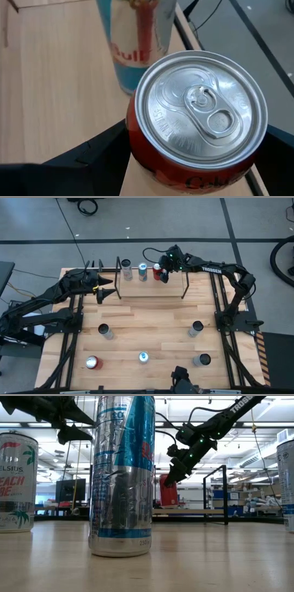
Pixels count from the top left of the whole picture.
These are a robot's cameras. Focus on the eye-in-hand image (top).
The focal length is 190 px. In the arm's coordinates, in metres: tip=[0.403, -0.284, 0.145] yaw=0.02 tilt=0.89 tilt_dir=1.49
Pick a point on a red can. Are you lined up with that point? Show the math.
Red can: pixel (199, 121)
Going straight down, the gripper lands at: (192, 125)
Offset right in the image ≈ -0.006 m, ignoring height (the point only appears right of the landing spot because of the viewpoint)
Offset up in the image ≈ -0.013 m, ignoring height (the point only appears above the landing spot because of the viewpoint)
Image right, in the arm's axes = (cos(yaw), sin(yaw)) = (cos(0.02), sin(0.02)) = (1.000, 0.020)
Image up, in the arm's axes = (-sin(yaw), cos(yaw)) = (-0.020, 1.000)
Move = offset right × image right + offset up × image up = -0.006 × (1.000, 0.020) + (-0.013) × (-0.020, 1.000) = (-0.006, -0.013) m
Goal = tip + move = (0.403, -0.284) + (-0.006, -0.013) = (0.397, -0.297) m
Length of the move = √((-0.006)² + (-0.013)²) = 0.014 m
Lined up (within 0.02 m)? 0.014 < 0.02, so yes
